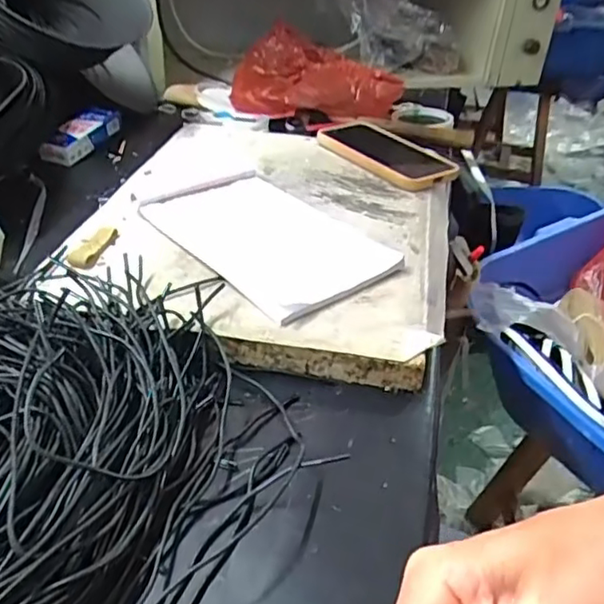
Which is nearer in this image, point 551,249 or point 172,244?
point 172,244

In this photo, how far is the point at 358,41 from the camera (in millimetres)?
1031

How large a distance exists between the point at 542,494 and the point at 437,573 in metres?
1.093

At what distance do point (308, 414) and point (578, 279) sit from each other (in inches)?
22.44

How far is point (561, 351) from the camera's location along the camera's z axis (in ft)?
2.155

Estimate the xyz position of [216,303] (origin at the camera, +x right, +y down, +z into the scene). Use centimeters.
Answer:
(-6.3, 0.1, 45.0)

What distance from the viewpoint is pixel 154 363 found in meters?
0.393

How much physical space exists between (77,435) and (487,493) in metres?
0.960

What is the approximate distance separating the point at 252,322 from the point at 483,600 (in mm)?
259

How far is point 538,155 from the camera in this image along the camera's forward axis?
1.869 meters

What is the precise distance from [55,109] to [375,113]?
1.386 feet

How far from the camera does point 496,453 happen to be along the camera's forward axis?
4.223ft

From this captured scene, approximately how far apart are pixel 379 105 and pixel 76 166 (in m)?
0.422

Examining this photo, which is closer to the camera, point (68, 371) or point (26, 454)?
point (26, 454)

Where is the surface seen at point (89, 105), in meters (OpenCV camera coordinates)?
(-0.263, -0.243, 0.756)

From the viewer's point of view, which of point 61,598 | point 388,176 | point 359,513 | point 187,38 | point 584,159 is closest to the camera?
point 61,598

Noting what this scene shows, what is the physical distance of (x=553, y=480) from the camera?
45.95 inches

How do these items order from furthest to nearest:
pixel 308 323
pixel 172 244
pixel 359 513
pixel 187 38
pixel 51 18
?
pixel 187 38
pixel 51 18
pixel 172 244
pixel 308 323
pixel 359 513

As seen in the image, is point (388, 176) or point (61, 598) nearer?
point (61, 598)

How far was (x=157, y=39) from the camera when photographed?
2.827 feet

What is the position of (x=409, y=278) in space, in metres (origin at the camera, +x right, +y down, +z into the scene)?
(0.084, -0.019, 0.481)

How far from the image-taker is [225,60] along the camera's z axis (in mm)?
1079

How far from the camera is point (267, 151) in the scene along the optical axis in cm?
68.9
